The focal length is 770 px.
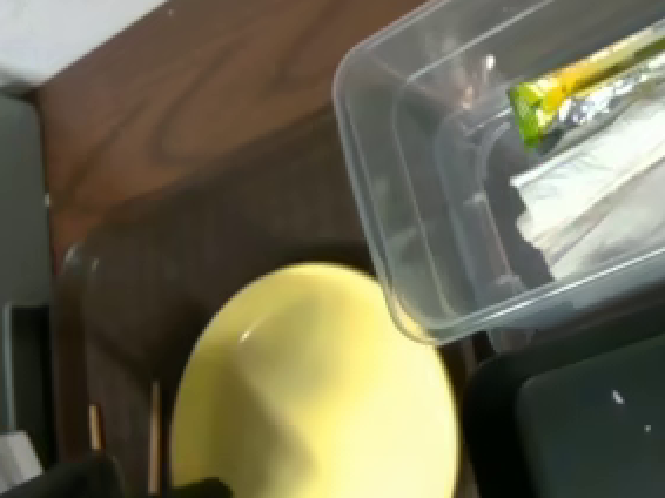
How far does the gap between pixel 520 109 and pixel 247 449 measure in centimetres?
24.6

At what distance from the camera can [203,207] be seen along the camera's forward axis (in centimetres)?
50.7

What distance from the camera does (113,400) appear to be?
526 mm

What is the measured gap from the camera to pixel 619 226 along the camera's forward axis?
32.7cm

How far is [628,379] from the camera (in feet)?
1.09

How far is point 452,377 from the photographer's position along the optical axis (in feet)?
1.25

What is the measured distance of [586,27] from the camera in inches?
13.86

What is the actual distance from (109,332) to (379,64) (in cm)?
29.5

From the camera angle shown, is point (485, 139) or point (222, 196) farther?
point (222, 196)

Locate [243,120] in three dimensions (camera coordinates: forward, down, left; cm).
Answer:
(50.4, -8.1, 5.3)

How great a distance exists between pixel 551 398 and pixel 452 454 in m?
0.06

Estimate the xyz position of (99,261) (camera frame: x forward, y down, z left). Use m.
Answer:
(0.557, 0.009, 0.152)

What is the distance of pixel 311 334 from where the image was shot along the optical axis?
1.440 feet

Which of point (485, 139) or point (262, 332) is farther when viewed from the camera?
point (262, 332)

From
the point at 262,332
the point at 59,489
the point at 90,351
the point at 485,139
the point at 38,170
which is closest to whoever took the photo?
the point at 59,489

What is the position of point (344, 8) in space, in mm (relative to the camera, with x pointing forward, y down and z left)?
(470, -146, -9)

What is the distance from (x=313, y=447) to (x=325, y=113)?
191 millimetres

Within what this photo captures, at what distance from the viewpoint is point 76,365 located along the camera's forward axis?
1.811ft

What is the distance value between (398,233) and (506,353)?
9.4 cm

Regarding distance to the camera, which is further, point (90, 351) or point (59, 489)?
point (90, 351)

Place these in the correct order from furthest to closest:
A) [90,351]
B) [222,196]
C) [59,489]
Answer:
[90,351]
[222,196]
[59,489]

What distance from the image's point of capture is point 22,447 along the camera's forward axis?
0.41 metres

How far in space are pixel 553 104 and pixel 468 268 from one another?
0.09 metres
